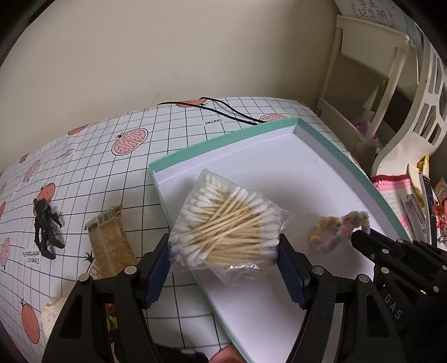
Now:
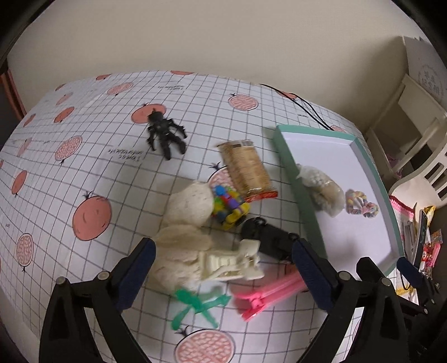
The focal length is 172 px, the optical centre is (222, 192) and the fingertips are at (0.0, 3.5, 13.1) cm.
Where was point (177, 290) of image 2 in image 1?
out of view
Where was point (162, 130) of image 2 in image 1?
[41, 226]
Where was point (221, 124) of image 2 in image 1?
[97, 189]
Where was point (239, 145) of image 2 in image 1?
[96, 225]
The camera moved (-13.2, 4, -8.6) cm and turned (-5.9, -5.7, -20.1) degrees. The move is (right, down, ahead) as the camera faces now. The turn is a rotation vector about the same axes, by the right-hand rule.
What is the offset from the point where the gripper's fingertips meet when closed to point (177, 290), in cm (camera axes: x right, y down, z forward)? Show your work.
In image 1: out of view, so can't triangulate
Depth by eye ~ 13.7 cm
Right of the camera ~ -4.2 cm
Down from the camera ~ 9.1 cm
Offset = (right, down, depth) - fingertips = (-4.2, 9.1, 13.7) - (0.0, 3.5, 13.1) = (-4.2, 5.6, 0.6) cm
Between the fingers? no
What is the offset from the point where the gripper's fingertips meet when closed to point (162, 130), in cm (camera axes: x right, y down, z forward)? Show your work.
In image 1: (41, 226)
Lens distortion: too large to triangulate
Depth by eye ~ 23.1 cm
Right of the camera ~ -8.9 cm
Down from the camera ~ -9.1 cm
Offset = (right, down, depth) - fingertips = (-8.9, -9.1, 23.1) - (0.0, 3.5, 13.1) = (-8.9, -12.6, 10.0) cm
Between the fingers? no
